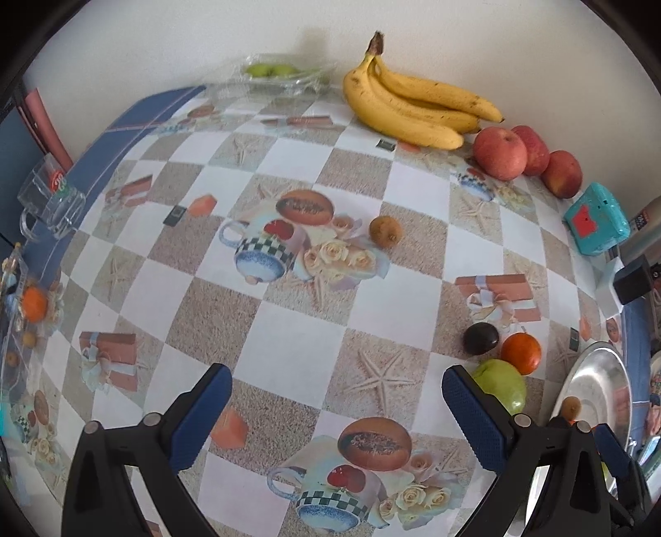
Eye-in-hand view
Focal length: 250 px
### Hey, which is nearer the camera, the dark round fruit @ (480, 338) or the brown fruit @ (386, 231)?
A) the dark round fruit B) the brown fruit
A

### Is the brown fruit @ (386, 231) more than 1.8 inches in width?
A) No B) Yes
A

